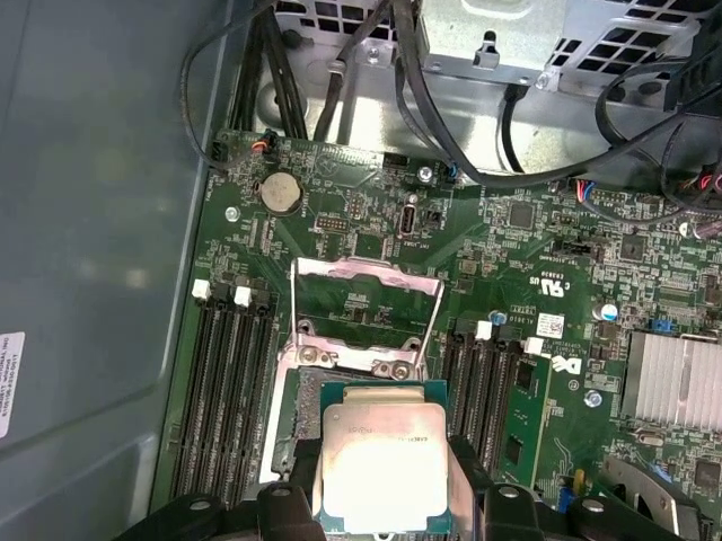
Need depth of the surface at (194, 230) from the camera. It's 22.8 cm away.
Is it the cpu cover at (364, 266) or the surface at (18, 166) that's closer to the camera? Going with the surface at (18, 166).
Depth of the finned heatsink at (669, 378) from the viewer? 21.3 cm, roughly.
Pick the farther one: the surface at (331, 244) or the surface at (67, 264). The surface at (331, 244) is further away.
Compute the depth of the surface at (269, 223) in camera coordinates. 23.0 cm, roughly.
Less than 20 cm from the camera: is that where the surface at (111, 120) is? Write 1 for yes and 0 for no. 1
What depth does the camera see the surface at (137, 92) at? 16.1 cm from the camera.
